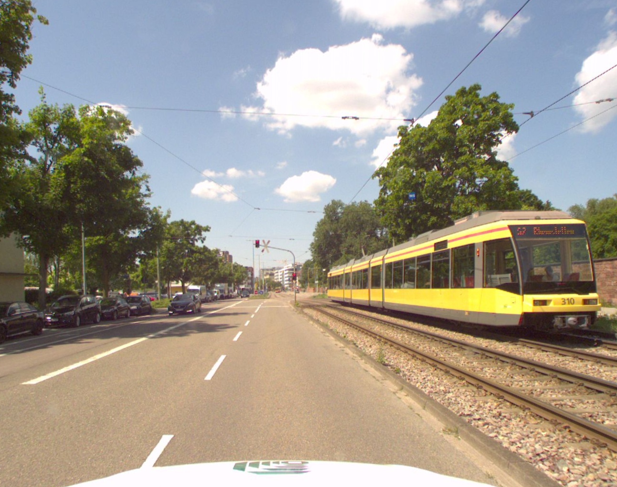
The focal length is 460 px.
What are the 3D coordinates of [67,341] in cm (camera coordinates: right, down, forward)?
(-829, 330, 1487)

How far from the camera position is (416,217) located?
119 feet

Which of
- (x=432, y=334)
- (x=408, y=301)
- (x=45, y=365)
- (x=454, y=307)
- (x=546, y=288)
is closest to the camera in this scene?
(x=45, y=365)

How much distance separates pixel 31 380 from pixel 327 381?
507 cm

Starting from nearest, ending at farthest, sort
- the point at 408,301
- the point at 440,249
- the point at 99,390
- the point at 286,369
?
1. the point at 99,390
2. the point at 286,369
3. the point at 440,249
4. the point at 408,301

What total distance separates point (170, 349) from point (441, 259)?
9.48 metres

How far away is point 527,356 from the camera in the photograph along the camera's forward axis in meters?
10.3

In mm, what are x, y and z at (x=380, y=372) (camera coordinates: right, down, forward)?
(1207, 2214, 8006)

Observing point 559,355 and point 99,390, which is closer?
point 99,390

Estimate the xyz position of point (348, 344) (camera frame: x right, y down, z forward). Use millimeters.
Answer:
(938, 2532, 11595)

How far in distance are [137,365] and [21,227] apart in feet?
61.4

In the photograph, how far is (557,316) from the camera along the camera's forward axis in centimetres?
1178

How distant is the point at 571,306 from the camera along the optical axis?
11.1m

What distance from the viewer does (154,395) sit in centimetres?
632

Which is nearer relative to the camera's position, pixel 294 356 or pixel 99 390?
pixel 99 390

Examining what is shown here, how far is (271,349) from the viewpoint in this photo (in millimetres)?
11345

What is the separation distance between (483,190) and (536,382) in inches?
1283

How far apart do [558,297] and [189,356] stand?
860 cm

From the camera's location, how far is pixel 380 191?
39.6 m

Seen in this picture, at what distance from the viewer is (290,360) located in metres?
9.59

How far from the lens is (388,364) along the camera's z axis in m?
8.88

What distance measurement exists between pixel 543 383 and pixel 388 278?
51.7ft

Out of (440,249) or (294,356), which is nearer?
(294,356)
